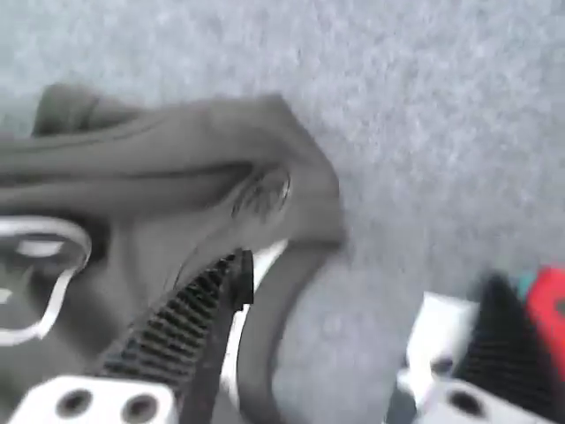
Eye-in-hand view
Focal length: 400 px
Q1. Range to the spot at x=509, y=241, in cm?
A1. around 18.8cm

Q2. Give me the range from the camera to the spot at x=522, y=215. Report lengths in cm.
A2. around 18.8cm

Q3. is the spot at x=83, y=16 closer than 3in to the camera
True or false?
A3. false

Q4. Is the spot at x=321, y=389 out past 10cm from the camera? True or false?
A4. true

